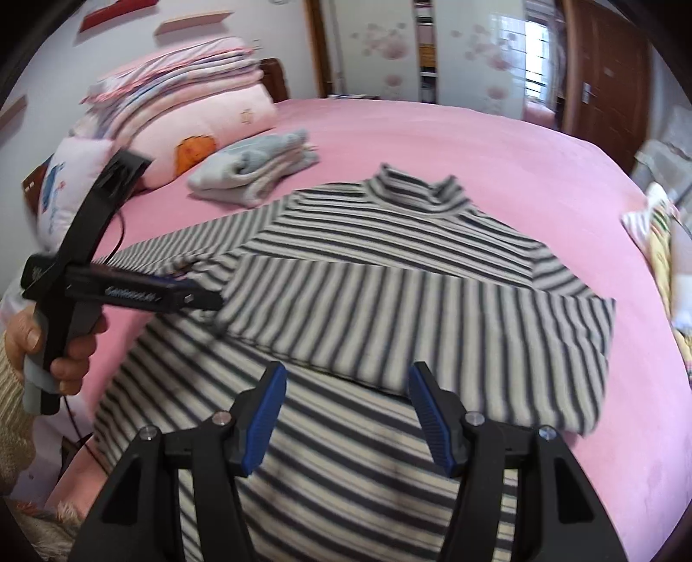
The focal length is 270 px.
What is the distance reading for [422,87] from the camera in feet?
5.072

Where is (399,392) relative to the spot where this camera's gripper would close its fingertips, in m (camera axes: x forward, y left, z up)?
(0.046, -0.035, -0.030)

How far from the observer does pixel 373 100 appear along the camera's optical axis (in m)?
1.214

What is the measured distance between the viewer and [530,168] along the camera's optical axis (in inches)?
17.52

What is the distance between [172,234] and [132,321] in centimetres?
19.9

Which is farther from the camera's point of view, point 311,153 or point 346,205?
point 311,153

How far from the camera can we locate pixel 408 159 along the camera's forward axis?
47.8 cm

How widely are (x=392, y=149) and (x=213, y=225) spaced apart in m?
0.418

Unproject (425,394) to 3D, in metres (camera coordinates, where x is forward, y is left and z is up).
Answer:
(0.091, -0.029, -0.036)

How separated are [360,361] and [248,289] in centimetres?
14.3

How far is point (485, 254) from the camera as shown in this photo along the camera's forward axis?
10.29 inches

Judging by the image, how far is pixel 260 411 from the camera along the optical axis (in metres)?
0.082

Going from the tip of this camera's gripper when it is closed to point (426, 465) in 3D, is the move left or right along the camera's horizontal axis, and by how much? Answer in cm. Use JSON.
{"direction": "right", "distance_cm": 5.0}

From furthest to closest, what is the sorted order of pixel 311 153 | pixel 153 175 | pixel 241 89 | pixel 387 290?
pixel 241 89 > pixel 153 175 > pixel 311 153 > pixel 387 290

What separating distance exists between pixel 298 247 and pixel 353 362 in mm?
163

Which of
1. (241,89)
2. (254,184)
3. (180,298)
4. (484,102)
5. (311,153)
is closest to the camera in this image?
(180,298)

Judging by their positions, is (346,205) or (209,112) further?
(209,112)

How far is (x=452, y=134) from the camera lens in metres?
0.630

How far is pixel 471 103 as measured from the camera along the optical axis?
142.1 centimetres

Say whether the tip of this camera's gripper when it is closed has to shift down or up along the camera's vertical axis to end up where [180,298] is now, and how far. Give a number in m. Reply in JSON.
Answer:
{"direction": "up", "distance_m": 0.036}

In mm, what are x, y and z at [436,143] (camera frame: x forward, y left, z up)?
(556, -223, 387)

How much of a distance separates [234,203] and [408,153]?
378mm

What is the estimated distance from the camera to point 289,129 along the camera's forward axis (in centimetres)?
86.2

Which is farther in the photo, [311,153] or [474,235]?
[311,153]

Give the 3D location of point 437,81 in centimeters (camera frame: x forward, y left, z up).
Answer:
(142.8, -68.4, 164.5)

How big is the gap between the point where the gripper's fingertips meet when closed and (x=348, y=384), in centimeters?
6.4

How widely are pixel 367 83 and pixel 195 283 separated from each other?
7.522 feet
